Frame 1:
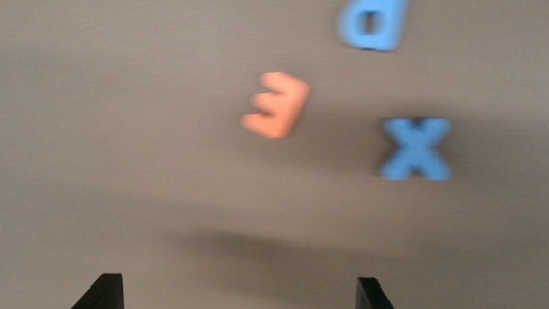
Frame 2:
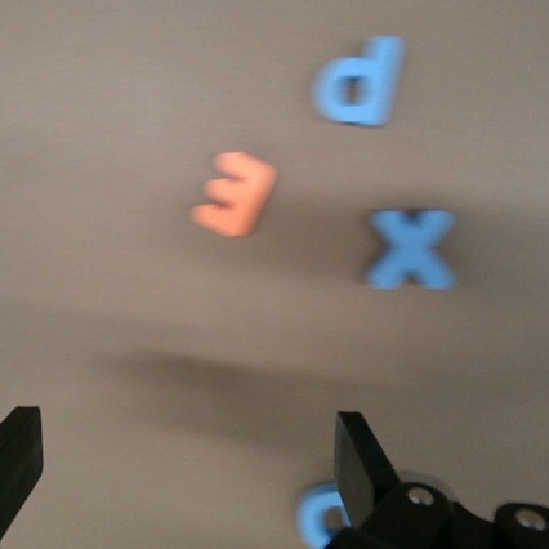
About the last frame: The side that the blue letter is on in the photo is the right.
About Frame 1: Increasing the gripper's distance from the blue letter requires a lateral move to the left.
